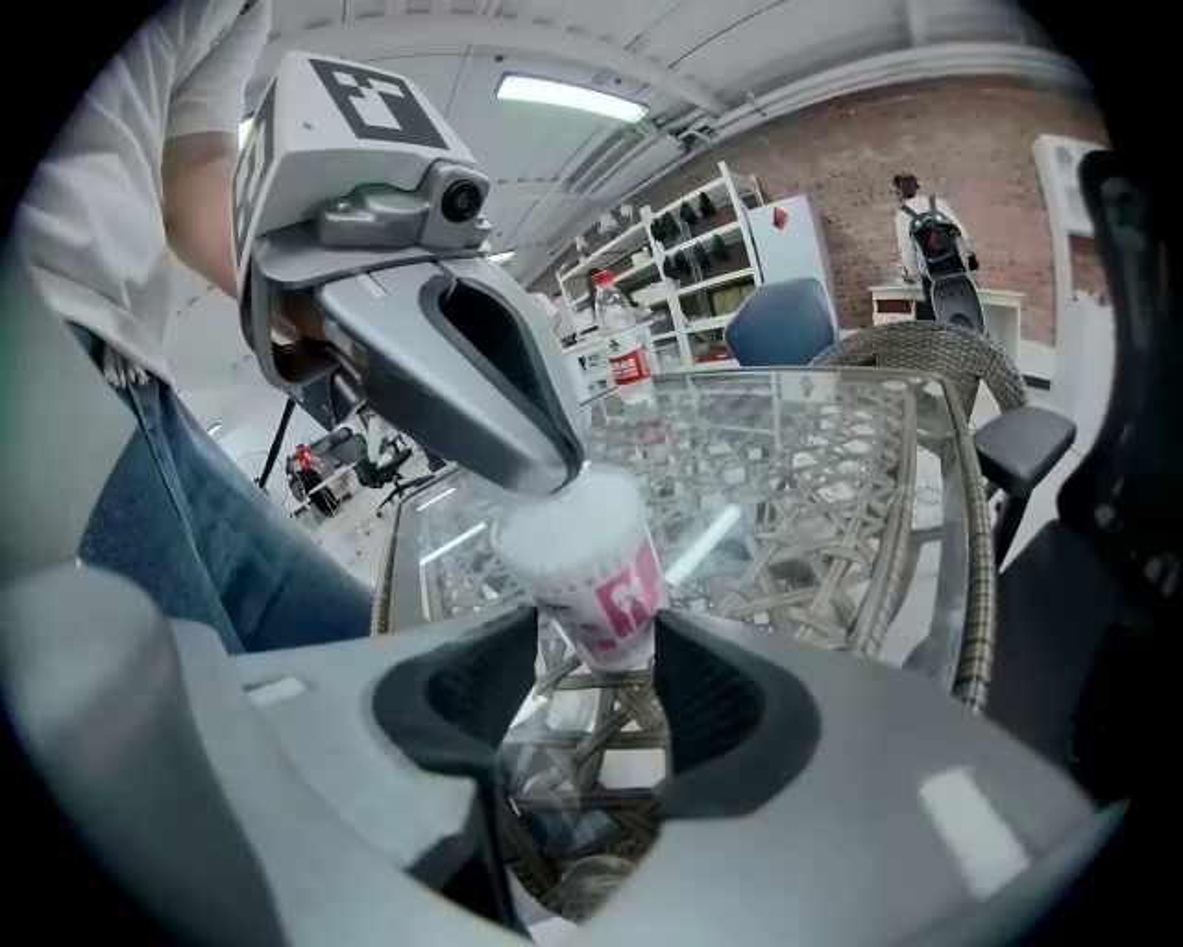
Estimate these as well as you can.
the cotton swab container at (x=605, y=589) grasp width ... 44 mm.
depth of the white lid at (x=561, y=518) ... 94 mm.
